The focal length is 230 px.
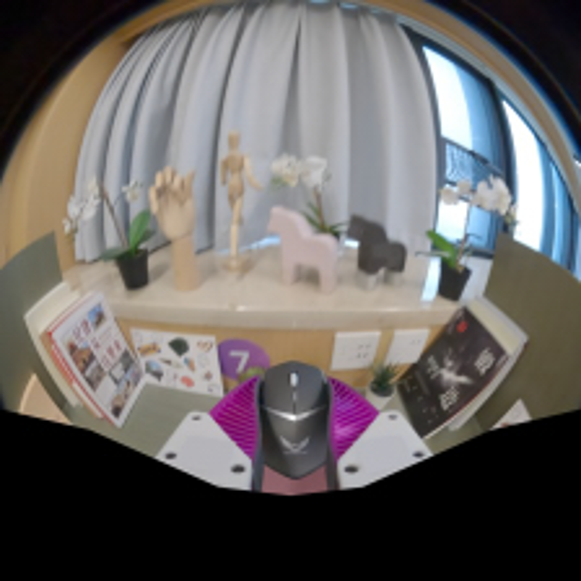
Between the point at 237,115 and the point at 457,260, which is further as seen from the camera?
the point at 237,115

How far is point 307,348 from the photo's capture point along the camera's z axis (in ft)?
1.37

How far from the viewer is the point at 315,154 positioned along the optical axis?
621 millimetres

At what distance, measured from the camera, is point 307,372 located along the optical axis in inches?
5.36

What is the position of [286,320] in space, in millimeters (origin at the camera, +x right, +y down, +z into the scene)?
(-8, 53, 391)

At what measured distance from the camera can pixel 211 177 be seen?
0.61 meters

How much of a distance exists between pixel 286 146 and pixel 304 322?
23.01 inches

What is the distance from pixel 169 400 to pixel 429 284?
68.3 cm

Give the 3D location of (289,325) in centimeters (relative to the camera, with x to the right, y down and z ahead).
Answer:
(-0.3, 6.3, 39.6)

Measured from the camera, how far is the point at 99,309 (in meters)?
0.34

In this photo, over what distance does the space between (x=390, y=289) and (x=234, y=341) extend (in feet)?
1.12

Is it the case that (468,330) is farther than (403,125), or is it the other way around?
(403,125)

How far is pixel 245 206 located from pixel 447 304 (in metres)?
0.62

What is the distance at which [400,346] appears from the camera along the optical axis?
41.9 centimetres

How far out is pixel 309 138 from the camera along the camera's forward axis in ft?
1.97

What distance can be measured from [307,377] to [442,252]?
440 millimetres

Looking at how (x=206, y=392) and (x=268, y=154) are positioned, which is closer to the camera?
(x=206, y=392)

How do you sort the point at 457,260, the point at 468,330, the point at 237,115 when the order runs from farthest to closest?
the point at 237,115, the point at 457,260, the point at 468,330

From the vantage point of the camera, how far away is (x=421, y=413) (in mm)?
356

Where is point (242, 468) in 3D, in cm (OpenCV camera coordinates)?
(-1.8, 6.6, 6.2)

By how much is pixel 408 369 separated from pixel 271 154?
71.5cm

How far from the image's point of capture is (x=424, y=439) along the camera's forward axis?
32.1 centimetres

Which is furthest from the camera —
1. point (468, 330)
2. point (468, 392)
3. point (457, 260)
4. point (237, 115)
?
point (237, 115)
